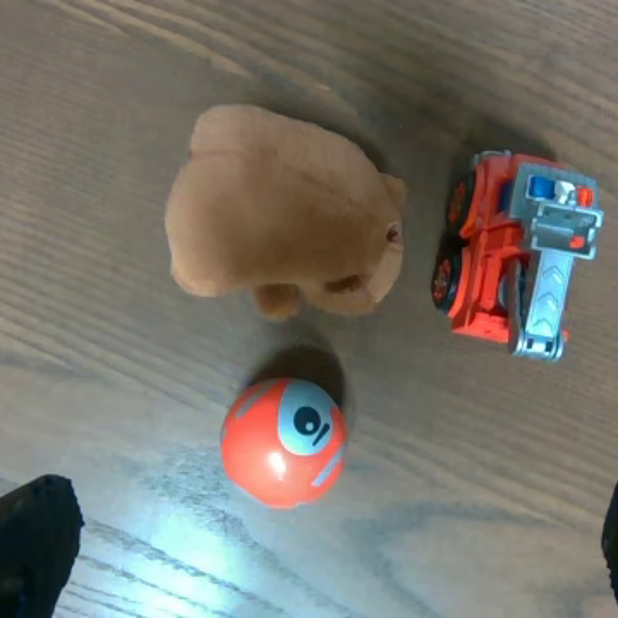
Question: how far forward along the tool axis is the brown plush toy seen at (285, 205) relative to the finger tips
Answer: I'd say 140 millimeters.

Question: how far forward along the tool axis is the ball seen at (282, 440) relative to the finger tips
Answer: I'd say 116 millimeters.

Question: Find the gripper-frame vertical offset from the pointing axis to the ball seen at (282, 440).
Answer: Shift 80 millimeters down.

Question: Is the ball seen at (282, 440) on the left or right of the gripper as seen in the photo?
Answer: Easy: left.

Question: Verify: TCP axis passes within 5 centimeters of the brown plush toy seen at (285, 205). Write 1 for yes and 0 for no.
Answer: 1

